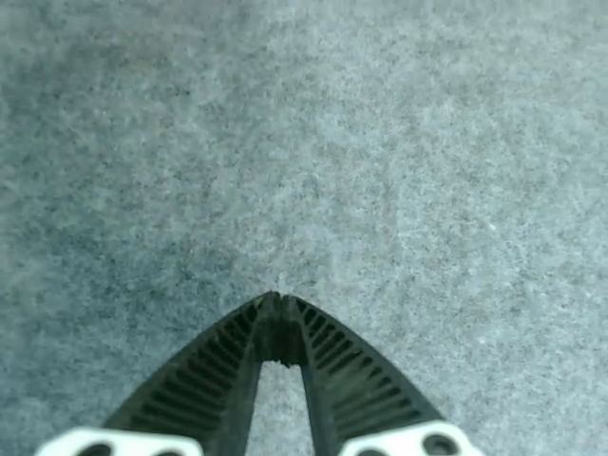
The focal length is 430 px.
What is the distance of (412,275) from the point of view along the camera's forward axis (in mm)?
162

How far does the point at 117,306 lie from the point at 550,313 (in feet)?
0.521

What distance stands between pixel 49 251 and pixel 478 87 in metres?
0.180

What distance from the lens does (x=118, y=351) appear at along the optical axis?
14.3 cm

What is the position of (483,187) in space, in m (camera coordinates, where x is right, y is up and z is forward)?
(0.068, 0.017, 0.175)

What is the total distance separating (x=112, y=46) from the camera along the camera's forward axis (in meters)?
0.171

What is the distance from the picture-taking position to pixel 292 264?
158 millimetres

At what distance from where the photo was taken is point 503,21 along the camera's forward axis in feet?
0.649

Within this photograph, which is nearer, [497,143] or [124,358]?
[124,358]

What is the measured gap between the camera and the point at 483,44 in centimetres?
19.3

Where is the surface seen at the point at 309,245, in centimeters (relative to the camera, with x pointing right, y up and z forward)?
(-0.2, -0.6, 16.0)

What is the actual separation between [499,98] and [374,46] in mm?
58

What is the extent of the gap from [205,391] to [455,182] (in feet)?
0.420

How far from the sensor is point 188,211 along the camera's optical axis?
158mm

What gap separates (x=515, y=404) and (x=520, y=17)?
169 millimetres

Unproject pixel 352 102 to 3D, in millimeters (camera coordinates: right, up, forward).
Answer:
(16, 52, 177)

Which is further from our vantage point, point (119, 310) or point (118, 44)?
point (118, 44)

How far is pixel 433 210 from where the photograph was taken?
17.0 cm

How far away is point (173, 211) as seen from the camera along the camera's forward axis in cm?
15.7

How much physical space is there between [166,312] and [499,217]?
5.18 inches
